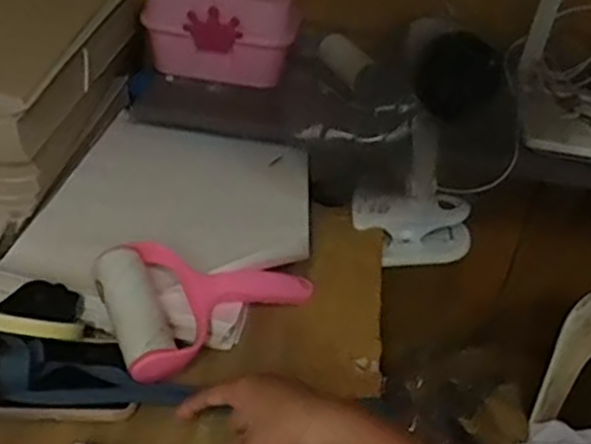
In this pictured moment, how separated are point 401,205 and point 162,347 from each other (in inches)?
13.50

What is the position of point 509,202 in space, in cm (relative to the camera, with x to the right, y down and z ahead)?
(25.4, -2.3, 84.7)

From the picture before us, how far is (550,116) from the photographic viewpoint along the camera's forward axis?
834 mm

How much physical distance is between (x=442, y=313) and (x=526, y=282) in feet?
0.480

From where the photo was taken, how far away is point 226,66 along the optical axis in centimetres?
85.3

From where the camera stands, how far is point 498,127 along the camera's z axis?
2.538ft

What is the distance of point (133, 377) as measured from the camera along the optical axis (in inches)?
21.35

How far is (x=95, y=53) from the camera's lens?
78.3cm

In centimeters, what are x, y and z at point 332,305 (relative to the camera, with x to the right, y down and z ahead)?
(3.4, 7.7, 65.7)

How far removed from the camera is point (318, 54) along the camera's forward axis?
3.113 feet

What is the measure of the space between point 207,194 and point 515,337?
61.1 centimetres

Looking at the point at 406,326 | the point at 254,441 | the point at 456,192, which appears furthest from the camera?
the point at 406,326

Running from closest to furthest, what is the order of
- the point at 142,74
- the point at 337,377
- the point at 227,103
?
the point at 337,377 < the point at 227,103 < the point at 142,74

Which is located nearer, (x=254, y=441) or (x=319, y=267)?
(x=254, y=441)

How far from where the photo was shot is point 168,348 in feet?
1.794

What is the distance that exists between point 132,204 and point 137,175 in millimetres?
45

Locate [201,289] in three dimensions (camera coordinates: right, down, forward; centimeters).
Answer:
(-7.8, 5.6, 59.1)

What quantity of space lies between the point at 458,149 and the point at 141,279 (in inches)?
14.52

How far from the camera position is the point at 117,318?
1.828 feet

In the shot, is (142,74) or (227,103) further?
(142,74)

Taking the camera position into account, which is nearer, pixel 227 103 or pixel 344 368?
pixel 344 368

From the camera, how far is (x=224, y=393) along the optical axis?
0.497m

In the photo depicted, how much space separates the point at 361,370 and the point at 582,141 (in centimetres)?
40.2
